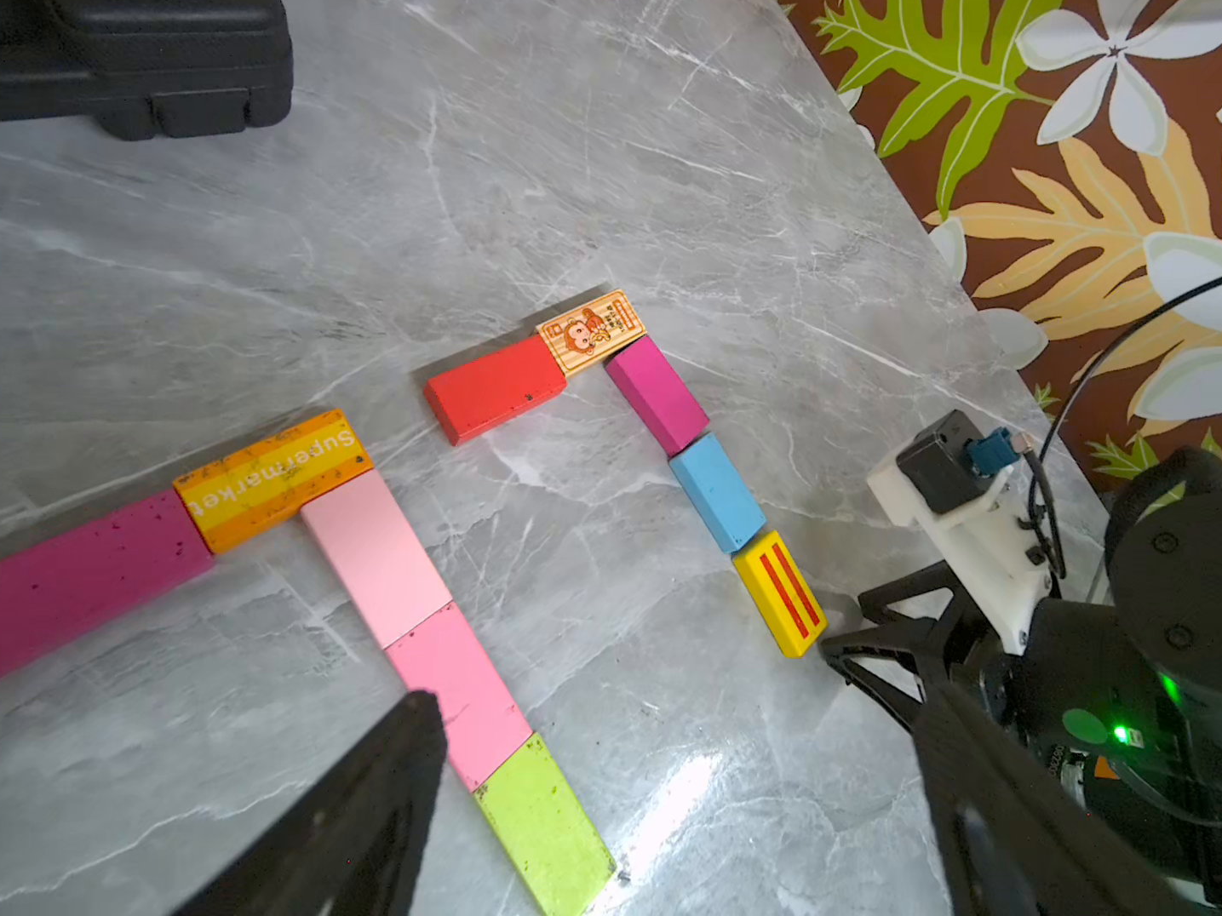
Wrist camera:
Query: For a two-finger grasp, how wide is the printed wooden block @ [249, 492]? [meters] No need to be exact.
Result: I'd say 0.03 meters.
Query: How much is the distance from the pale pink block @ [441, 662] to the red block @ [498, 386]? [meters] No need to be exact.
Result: ~0.11 meters
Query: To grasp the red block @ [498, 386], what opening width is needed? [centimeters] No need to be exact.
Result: Around 3 centimeters, I'd say.
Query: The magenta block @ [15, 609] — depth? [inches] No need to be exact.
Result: 7 inches, roughly.
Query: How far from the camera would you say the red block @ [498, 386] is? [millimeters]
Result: It's about 273 millimeters away.
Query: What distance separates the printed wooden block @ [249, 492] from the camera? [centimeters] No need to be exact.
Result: 21 centimeters from the camera.
